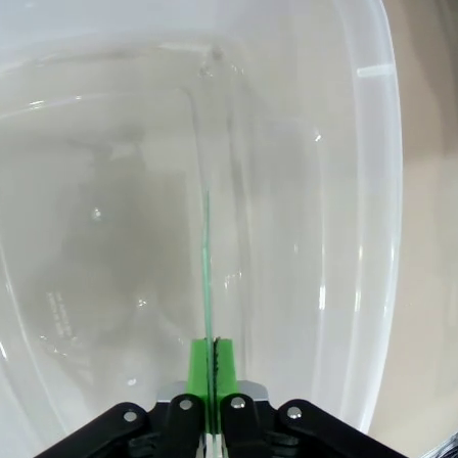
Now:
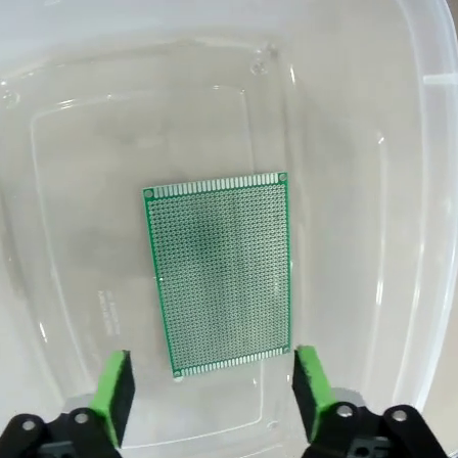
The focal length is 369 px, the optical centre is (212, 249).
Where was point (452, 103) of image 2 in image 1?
[386, 95]
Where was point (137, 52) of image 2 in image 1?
[86, 59]
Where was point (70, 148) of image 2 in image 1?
[21, 153]
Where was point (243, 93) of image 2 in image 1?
[189, 97]
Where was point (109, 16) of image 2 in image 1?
[61, 25]
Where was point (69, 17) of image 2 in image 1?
[23, 26]
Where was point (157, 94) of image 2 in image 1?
[105, 99]
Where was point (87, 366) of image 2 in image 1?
[42, 369]
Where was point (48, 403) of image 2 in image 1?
[6, 406]
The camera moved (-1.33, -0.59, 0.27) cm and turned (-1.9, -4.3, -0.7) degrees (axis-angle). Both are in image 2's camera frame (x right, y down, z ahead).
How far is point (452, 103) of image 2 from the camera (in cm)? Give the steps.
In image 1: (386, 95)
Lens distortion: too large to triangulate
Depth ≈ 10.0 cm
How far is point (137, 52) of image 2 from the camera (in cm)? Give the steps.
In image 1: (86, 59)
Lens distortion: too large to triangulate
Depth ≈ 15.9 cm
